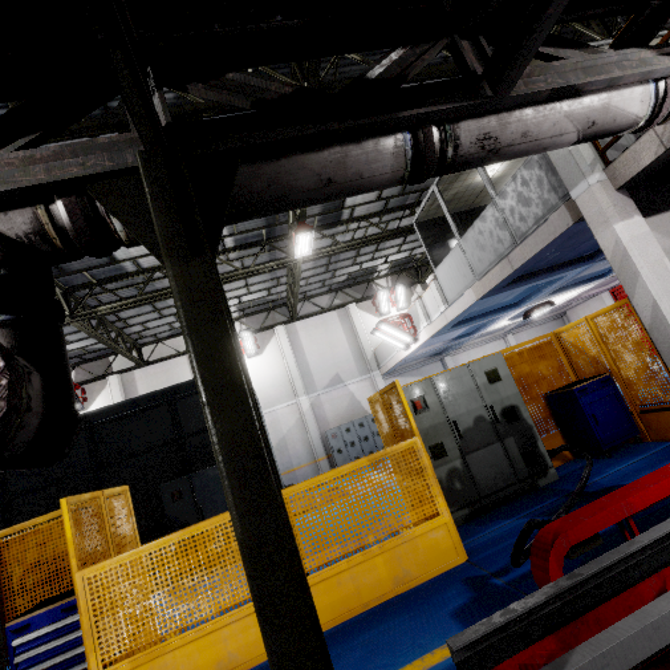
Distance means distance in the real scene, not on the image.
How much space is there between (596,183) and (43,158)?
6999mm

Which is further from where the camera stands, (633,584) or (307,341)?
(307,341)

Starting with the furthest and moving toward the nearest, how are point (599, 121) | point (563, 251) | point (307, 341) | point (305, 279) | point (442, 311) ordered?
point (307, 341) → point (305, 279) → point (442, 311) → point (563, 251) → point (599, 121)

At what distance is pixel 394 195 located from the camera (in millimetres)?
15388

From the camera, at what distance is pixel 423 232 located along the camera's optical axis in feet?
65.3

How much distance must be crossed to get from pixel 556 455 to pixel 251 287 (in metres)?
14.6

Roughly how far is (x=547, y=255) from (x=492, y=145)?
26.0 ft

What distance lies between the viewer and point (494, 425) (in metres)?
6.92

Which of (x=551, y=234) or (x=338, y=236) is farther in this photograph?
(x=338, y=236)

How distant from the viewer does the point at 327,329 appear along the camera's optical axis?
74.4 feet

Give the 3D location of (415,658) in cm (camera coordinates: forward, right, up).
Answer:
(359, 67, -262)

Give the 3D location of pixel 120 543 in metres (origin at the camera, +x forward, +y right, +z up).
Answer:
(5.98, -2.84, -2.75)

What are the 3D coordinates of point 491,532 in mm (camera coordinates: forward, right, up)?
(5669, 2078, -2585)

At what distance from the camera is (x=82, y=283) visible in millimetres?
14218

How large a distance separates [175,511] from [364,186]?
32.5ft

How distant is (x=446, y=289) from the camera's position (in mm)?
12489

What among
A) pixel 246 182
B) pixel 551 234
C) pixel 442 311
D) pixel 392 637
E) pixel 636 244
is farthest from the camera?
pixel 442 311

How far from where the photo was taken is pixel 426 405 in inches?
269

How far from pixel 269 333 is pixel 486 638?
19970 mm

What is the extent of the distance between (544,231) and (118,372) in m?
19.8

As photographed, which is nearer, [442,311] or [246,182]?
[246,182]

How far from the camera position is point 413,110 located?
2359 millimetres

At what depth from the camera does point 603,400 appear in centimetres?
707
